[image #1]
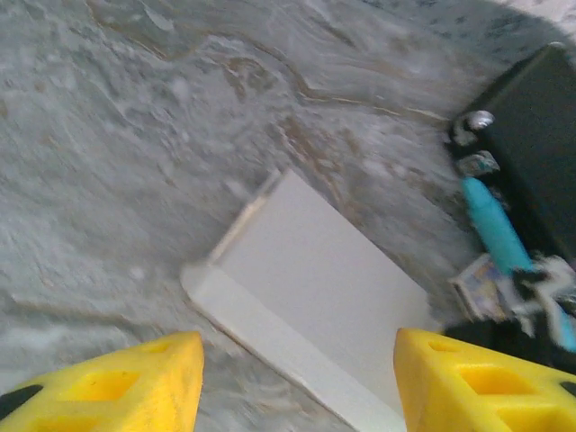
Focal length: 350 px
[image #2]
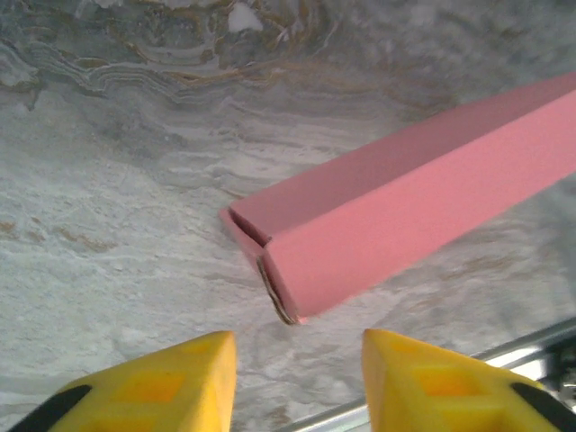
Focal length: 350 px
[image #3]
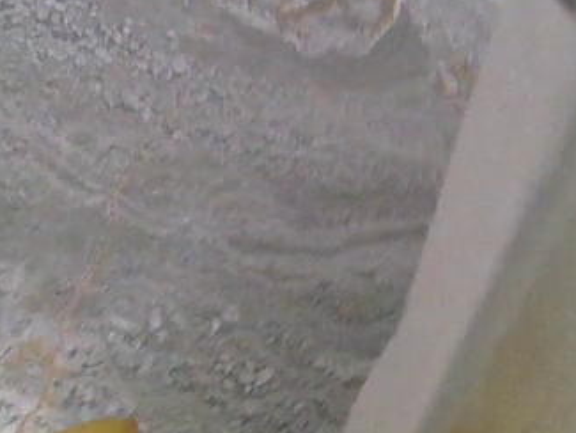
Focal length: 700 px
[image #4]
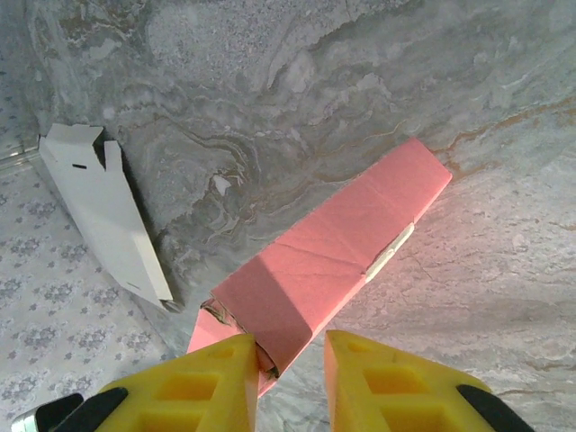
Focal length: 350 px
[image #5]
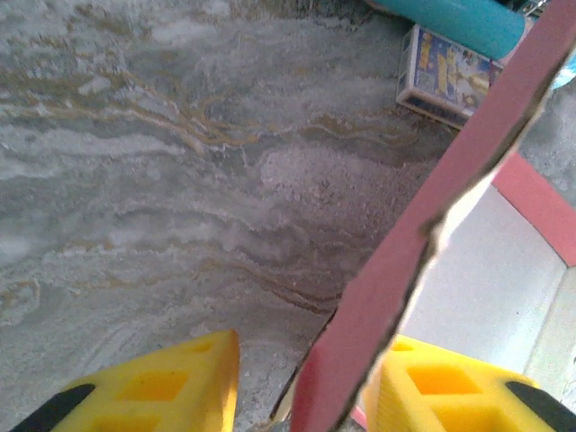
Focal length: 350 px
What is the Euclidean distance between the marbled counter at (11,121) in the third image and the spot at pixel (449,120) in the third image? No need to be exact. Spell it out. eight centimetres
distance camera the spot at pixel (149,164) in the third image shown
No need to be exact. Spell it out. thirteen centimetres
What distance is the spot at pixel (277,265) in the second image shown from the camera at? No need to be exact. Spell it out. eleven centimetres
